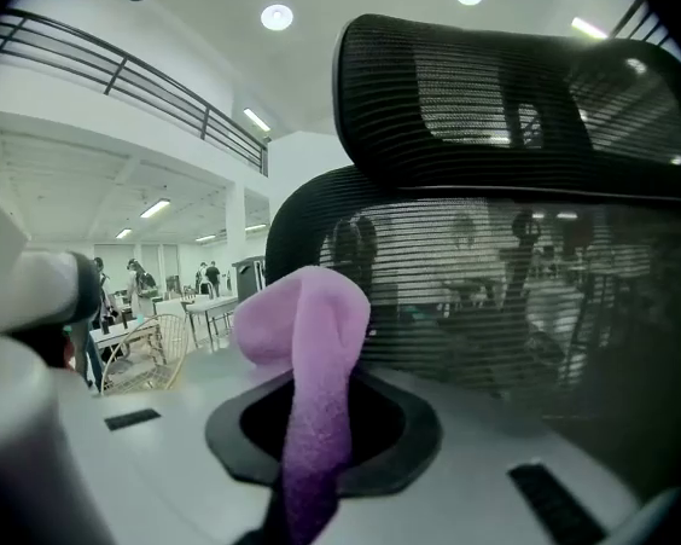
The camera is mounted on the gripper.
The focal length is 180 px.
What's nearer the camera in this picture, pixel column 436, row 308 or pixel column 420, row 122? pixel column 420, row 122
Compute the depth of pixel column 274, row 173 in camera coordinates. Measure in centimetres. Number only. 306.4
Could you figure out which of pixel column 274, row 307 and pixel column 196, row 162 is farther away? pixel column 196, row 162
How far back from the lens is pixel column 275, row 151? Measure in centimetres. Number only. 306.2
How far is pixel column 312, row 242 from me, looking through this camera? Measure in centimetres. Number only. 12.6
